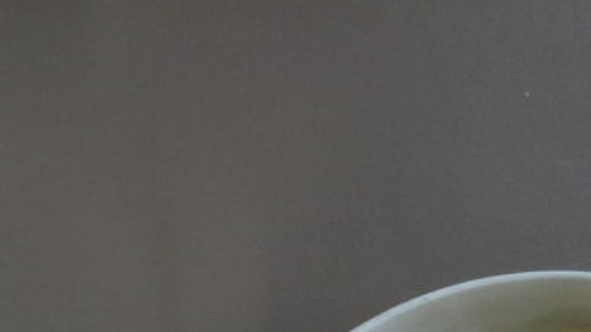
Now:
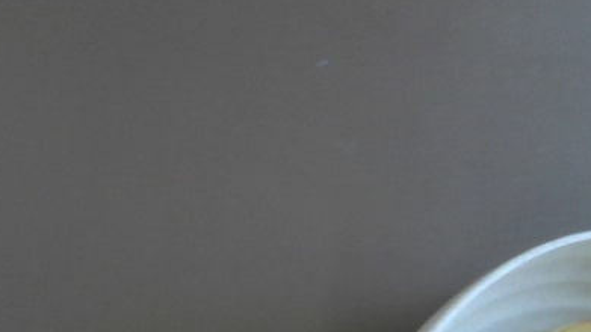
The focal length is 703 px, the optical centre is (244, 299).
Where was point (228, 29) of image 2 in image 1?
[298, 139]
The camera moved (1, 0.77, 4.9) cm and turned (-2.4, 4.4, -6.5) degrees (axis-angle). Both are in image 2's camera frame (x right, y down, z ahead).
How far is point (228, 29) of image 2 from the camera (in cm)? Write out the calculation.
Match in image 1: (298, 139)
Lens distortion: small
Corrected for the turn = (298, 139) rotated by (2.4, -4.4, 6.5) degrees = (264, 113)
Disparity in y = 113 − 29 = 84 px
Pixels from centre = 113 − 299 = -186 px
Depth = (focal length × move down − pixels from centre × move ahead) ÷ disparity = (703 × 0.77 − (-186) × 4.9) ÷ 84 = (541.31 − (-911.4)) ÷ 84 = 1452.71 ÷ 84 = 17.3 cm
